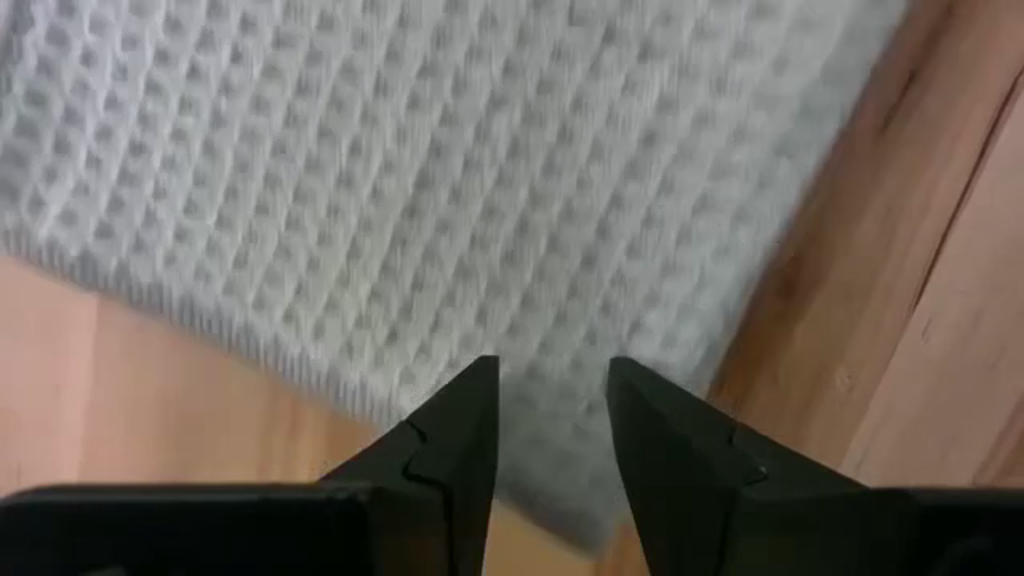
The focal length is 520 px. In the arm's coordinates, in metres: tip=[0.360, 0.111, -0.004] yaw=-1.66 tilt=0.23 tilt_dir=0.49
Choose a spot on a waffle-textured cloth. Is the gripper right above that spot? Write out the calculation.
Waffle-textured cloth: at (400, 186)
Where the gripper would land: (563, 382)
Gap right in the image ≈ -0.032 m
Gap up in the image ≈ 0.041 m
Image right, in the arm's axes = (cos(yaw), sin(yaw)) = (cos(-1.66), sin(-1.66)) = (-0.089, -0.996)
Image up, in the arm's axes = (-sin(yaw), cos(yaw)) = (0.996, -0.089)
Move = gap right * image right + gap up * image up = -0.032 * (-0.089, -0.996) + 0.041 * (0.996, -0.089) = (0.044, 0.028) m
Target = tip + move = (0.360, 0.111) + (0.044, 0.028) = (0.404, 0.139) m
Length of the move = sqrt(0.044^2 + 0.028^2) = 0.052 m
Lined up (within 0.02 m)? 0.052 >= 0.02, so no
